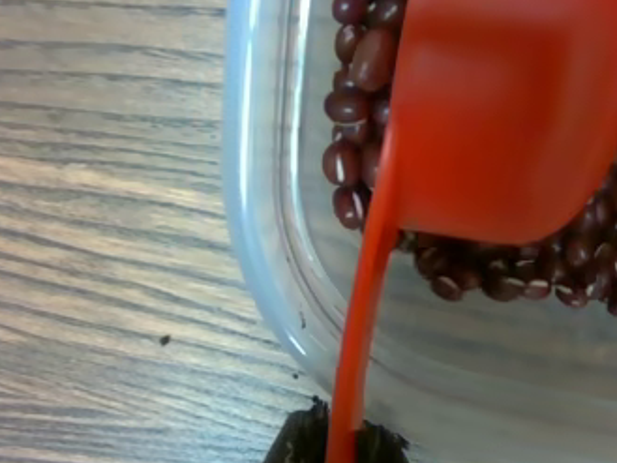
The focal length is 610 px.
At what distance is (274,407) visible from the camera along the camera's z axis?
17.4 cm

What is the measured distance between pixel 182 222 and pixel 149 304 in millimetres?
26

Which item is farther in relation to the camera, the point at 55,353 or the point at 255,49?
the point at 55,353

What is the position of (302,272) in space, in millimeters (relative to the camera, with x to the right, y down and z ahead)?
(-1, 11, 157)

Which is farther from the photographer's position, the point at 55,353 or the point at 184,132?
the point at 55,353

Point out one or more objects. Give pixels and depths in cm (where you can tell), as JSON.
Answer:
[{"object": "clear tub", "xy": [274, 225]}, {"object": "red scoop", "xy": [520, 57], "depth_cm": 9.0}]

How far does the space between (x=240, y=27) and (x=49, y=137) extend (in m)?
0.062

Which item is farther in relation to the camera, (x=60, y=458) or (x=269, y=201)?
(x=60, y=458)

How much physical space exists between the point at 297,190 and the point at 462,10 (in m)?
0.073

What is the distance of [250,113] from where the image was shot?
0.148m

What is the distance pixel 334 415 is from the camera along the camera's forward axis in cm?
8.2

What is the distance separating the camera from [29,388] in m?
0.188

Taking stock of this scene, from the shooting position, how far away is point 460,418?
163mm

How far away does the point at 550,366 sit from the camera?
0.511 feet

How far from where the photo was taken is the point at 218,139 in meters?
0.158

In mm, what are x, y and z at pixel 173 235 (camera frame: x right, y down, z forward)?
(-36, 1, 167)

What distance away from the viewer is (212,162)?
0.526 feet

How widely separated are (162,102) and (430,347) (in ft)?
0.311
